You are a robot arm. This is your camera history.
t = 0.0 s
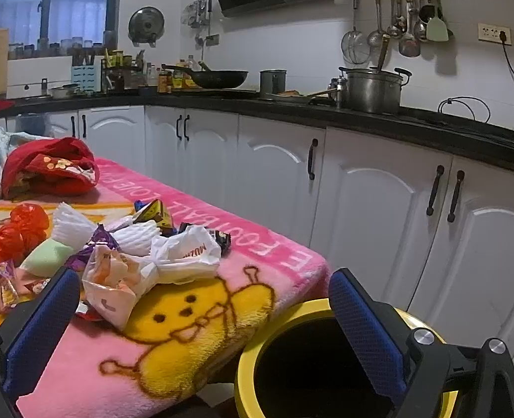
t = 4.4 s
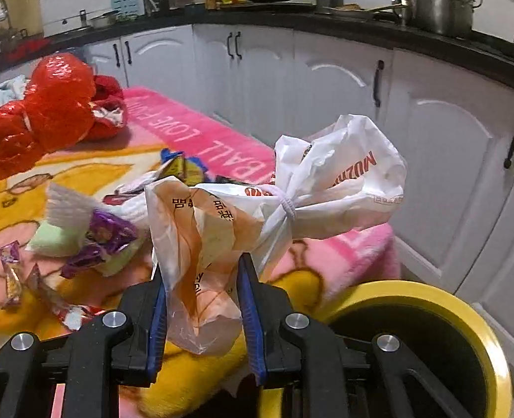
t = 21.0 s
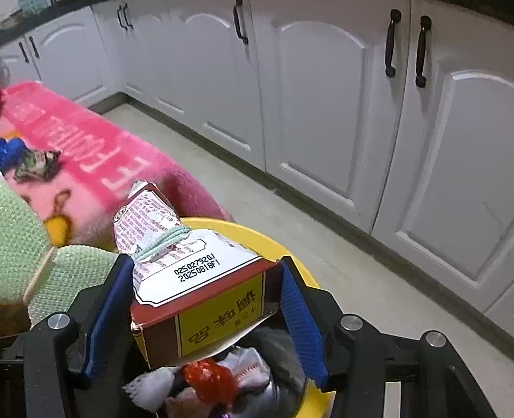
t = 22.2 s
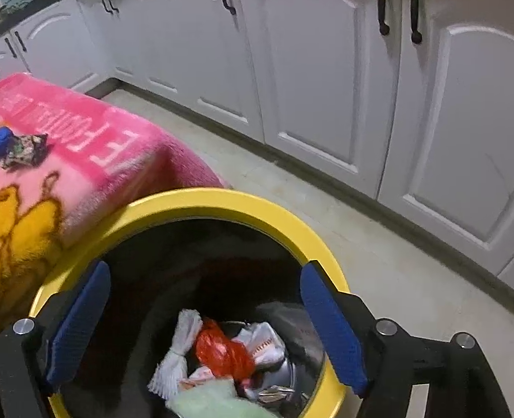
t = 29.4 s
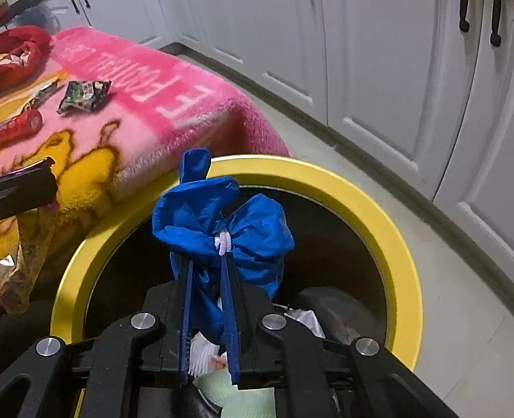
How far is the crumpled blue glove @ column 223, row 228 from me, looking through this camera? That's 128 mm.
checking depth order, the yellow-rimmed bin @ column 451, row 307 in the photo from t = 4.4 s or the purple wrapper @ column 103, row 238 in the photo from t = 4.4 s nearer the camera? Going with the purple wrapper.
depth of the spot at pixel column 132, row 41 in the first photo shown 1913 mm.
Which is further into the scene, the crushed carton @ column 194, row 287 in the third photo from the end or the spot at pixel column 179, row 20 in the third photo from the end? The spot at pixel column 179, row 20 in the third photo from the end is further.
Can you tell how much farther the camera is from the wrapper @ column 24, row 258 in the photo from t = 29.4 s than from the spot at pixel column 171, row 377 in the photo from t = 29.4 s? It's 58 mm deeper.
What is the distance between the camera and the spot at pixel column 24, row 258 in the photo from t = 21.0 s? Roughly 139 mm from the viewpoint.
